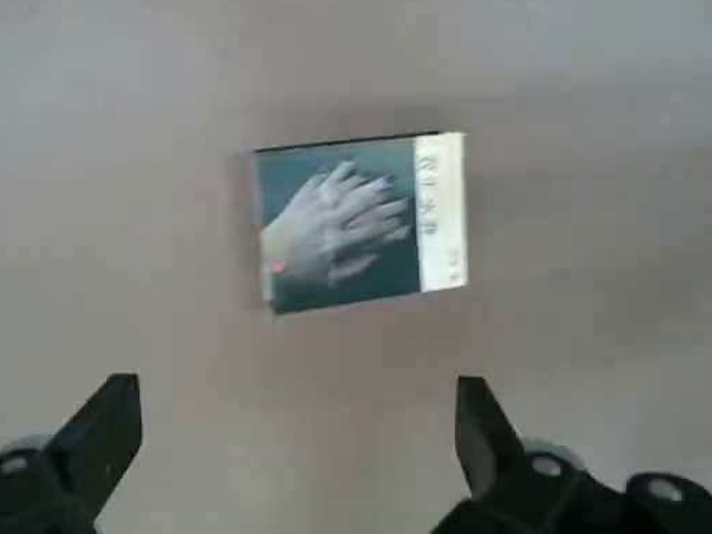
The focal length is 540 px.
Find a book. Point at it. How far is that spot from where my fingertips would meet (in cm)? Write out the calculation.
Where the fingertips would meet: at (301, 383), depth: about 15.6 cm
Book: at (362, 216), depth: about 53.6 cm
Forward = object depth - fingertip depth = 53.6 - 15.6 = 38.0 cm
Right of the fingertips: about 4.1 cm
Down from the fingertips: about -4.4 cm
Distance = sqrt(forward^2 + right^2 + down^2) = sqrt(38.0^2 + 4.1^2 + (-4.4)^2) = 38.5 cm
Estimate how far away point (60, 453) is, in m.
0.107
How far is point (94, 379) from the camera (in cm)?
55.6
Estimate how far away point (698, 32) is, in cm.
56.5
